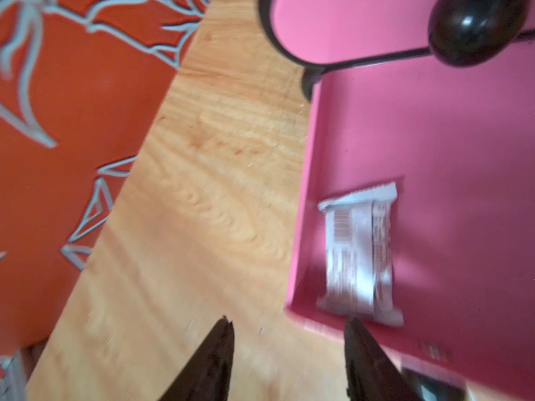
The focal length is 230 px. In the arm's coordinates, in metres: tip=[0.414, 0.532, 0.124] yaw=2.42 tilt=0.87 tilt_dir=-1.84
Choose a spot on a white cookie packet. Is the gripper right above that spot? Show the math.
White cookie packet: at (358, 294)
Spot straight below the gripper: (336, 311)
Gap right in the image ~ 0.015 m
Gap up in the image ~ 0.010 m
Image right, in the arm's axes = (cos(yaw), sin(yaw)) = (cos(2.42), sin(2.42)) = (-0.751, 0.661)
Image up, in the arm's axes = (-sin(yaw), cos(yaw)) = (-0.661, -0.751)
Move = gap right * image right + gap up * image up = 0.015 * (-0.751, 0.661) + 0.010 * (-0.661, -0.751) = (-0.018, 0.002) m
New position = tip + move = (0.414, 0.532) + (-0.018, 0.002) = (0.396, 0.534) m
Length of the move = sqrt((-0.018)**2 + 0.002**2) = 0.018 m
Lined up (within 0.02 m)? 0.018 < 0.02, so yes
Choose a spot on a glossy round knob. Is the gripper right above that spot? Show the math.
Glossy round knob: at (475, 23)
Spot straight below the gripper: (336, 311)
Gap right in the image ~ 0.081 m
Gap up in the image ~ 0.111 m
Image right, in the arm's axes = (cos(yaw), sin(yaw)) = (cos(2.42), sin(2.42)) = (-0.751, 0.661)
Image up, in the arm's axes = (-sin(yaw), cos(yaw)) = (-0.661, -0.751)
Move = gap right * image right + gap up * image up = 0.081 * (-0.751, 0.661) + 0.111 * (-0.661, -0.751) = (-0.134, -0.030) m
New position = tip + move = (0.414, 0.532) + (-0.134, -0.030) = (0.280, 0.502) m
Length of the move = sqrt((-0.134)**2 + (-0.030)**2) = 0.137 m
Lined up (within 0.02 m)? 0.137 >= 0.02, so no
